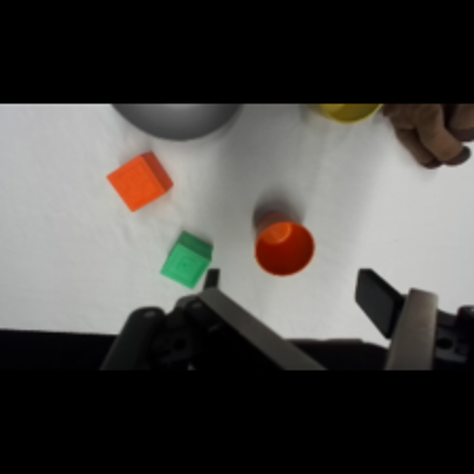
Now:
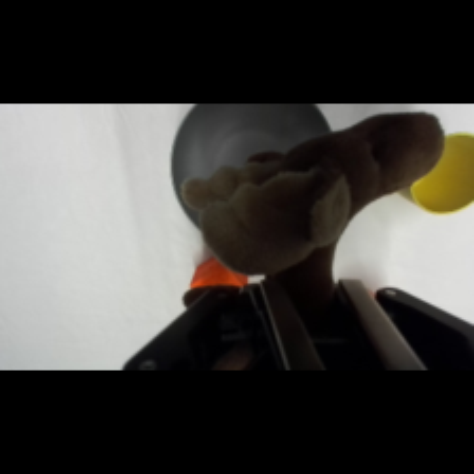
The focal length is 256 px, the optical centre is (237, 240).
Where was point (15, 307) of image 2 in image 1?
out of view
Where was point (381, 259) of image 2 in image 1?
[302, 185]
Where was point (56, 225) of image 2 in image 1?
out of view
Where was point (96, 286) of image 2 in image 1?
[14, 177]
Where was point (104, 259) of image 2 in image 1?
[24, 147]
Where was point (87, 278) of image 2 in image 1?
[5, 166]
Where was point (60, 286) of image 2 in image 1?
out of view
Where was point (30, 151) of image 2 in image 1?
out of view
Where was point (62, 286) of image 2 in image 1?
out of view
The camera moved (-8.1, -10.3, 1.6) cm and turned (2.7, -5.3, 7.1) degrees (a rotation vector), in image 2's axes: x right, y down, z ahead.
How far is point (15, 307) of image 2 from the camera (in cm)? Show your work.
Match in image 1: out of view, so can't triangulate
Depth by eye ~ 39.6 cm
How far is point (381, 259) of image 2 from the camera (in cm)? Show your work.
Match in image 1: (302, 185)
Lens distortion: small
Corrected for the turn = (302, 185) rotated by (-2.7, 5.3, -7.1) degrees = (320, 187)
Shift in y = 187 - 259 = -72 px
Pixels from centre = 187 - 240 = -53 px
Depth = (focal length * move down - pixels from centre * move ahead) / shift = (256 * (-10.3) - (-53) * 1.6) / (-72) = (-2636.8 - (-84.8)) / (-72) = -2552 / (-72) = 35.4 cm
